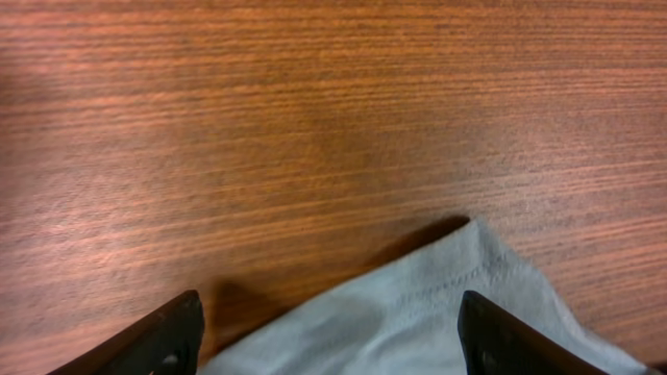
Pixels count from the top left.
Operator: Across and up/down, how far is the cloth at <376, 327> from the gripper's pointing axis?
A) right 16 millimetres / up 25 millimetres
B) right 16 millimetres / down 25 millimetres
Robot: B
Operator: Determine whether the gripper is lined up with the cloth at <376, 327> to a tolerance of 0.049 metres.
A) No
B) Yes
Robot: B
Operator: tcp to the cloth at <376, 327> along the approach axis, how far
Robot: 15 millimetres
